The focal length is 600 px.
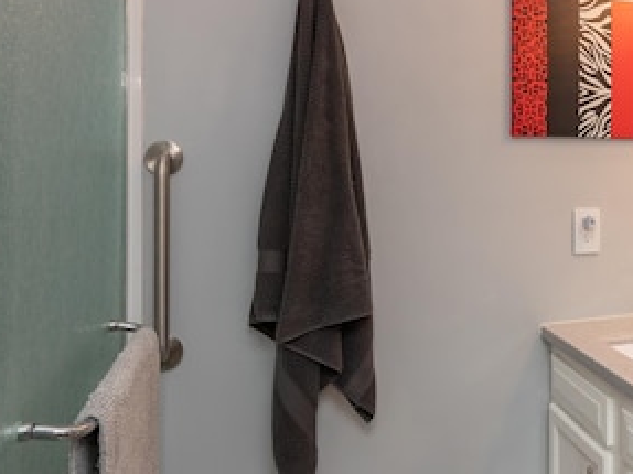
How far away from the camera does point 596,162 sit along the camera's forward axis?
1.65 metres

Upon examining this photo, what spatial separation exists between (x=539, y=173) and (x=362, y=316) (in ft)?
2.17

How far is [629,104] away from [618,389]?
85cm

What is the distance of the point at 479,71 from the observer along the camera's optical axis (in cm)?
160

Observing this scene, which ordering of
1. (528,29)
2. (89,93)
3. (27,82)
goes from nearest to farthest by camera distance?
(27,82)
(89,93)
(528,29)

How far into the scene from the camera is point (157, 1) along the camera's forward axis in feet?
5.13

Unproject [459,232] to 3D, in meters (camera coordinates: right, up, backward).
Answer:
(0.41, 0.01, -1.66)

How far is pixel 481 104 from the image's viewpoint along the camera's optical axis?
162cm

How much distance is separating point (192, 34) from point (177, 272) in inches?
23.4

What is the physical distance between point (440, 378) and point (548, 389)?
1.11ft

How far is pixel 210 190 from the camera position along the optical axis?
162 centimetres

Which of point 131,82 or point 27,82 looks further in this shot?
point 131,82

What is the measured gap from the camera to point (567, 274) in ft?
5.53

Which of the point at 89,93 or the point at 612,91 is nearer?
the point at 89,93

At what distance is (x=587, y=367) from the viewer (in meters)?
1.45

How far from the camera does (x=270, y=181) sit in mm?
1549

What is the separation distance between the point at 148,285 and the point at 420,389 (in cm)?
76

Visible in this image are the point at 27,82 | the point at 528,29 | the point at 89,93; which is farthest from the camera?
the point at 528,29

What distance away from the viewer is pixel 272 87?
160 cm

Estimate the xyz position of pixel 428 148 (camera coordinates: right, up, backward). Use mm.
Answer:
(316, 246, -1626)

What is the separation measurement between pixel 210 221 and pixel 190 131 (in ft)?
0.76

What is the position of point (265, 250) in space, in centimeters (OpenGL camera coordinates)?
(-11, -3, -156)
